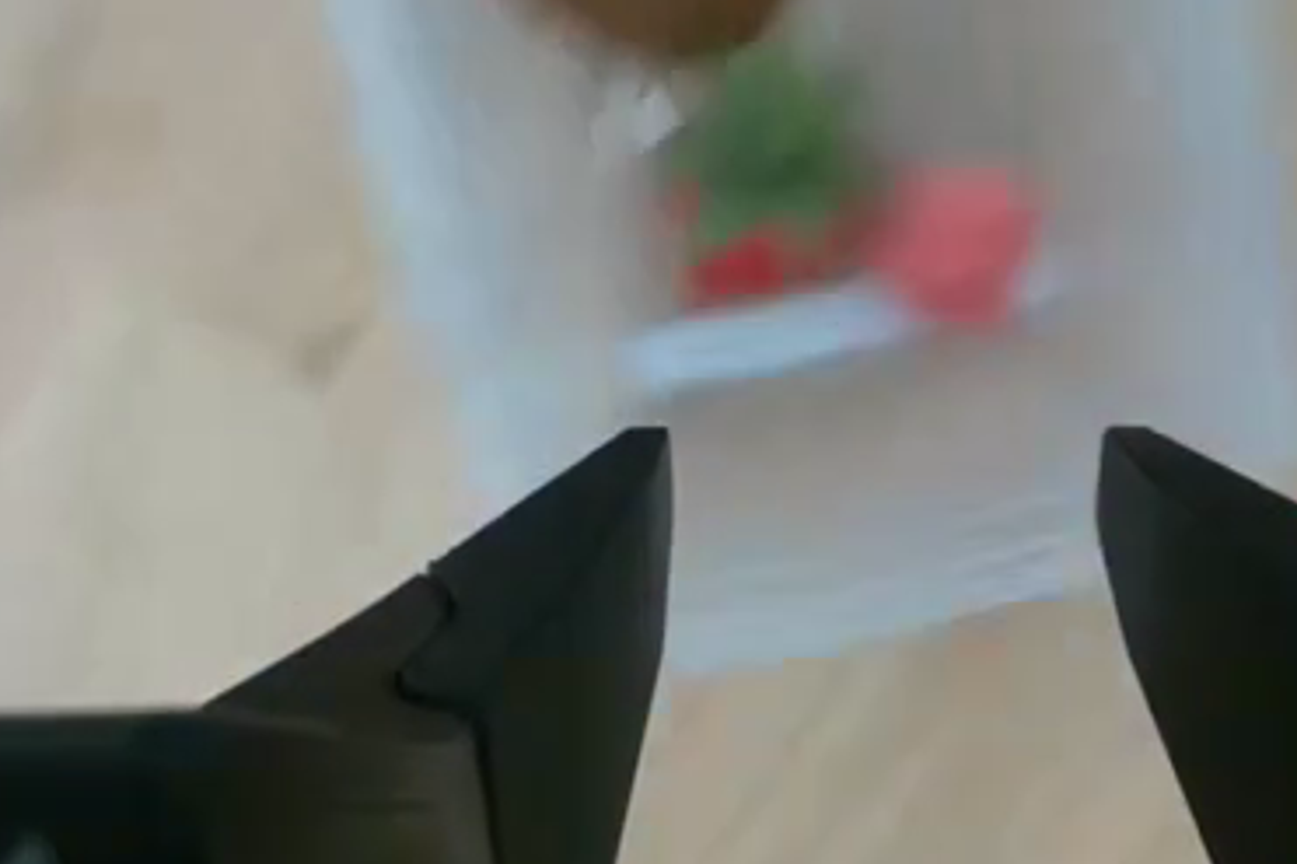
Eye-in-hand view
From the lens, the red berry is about 188 millimeters away.
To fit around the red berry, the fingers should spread 24 millimeters.
